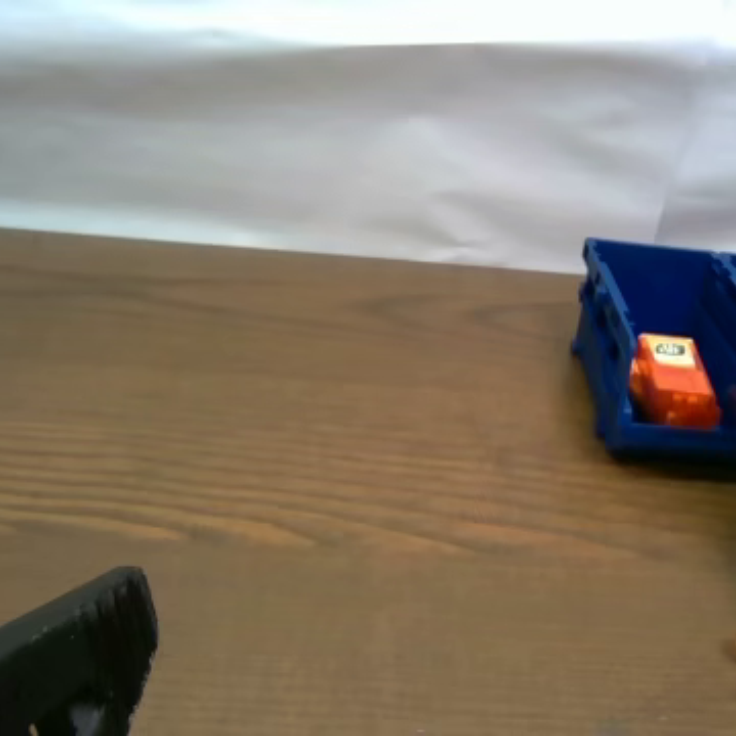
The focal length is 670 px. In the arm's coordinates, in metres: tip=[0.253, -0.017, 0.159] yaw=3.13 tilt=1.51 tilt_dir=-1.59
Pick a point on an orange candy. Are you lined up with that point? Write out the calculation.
Orange candy: at (673, 383)
Where the gripper would land, going straight down: below the picture
Error right in the picture ≈ 0.123 m
Error up in the picture ≈ 0.275 m
Picture right, in the arm's axes = (cos(yaw), sin(yaw)) = (cos(3.13), sin(3.13)) = (-1.000, 0.012)
Picture up, in the arm's axes = (-sin(yaw), cos(yaw)) = (-0.012, -1.000)
Move = error right × picture right + error up × picture up = 0.123 × (-1.000, 0.012) + 0.275 × (-0.012, -1.000) = (-0.126, -0.274) m
Target = tip + move = (0.253, -0.017) + (-0.126, -0.274) = (0.127, -0.291) m
Distance to move = √((-0.126)² + (-0.274)²) = 0.302 m
Lined up (within 0.02 m)? 0.302 ≥ 0.02, so no
